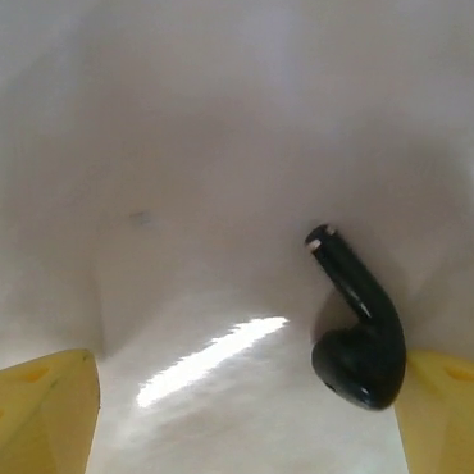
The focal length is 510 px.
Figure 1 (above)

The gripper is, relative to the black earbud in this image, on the left.
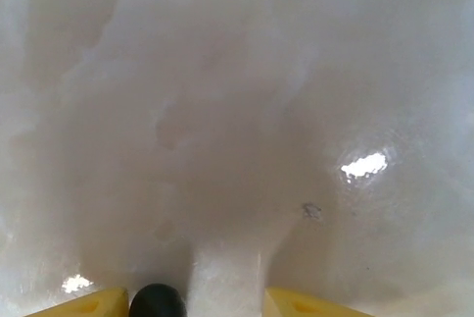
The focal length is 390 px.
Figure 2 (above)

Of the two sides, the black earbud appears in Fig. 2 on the left.
